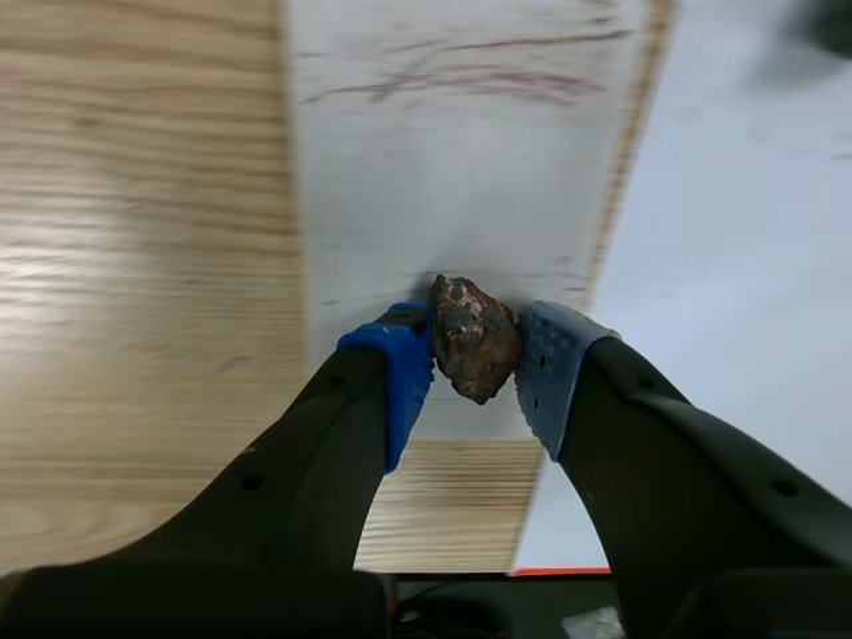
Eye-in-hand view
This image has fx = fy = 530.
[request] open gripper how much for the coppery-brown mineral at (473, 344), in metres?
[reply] 0.021 metres
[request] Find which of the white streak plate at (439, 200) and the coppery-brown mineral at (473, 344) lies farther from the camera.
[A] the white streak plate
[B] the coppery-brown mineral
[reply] [B]
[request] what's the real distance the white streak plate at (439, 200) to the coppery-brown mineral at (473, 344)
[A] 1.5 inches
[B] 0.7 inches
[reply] [A]
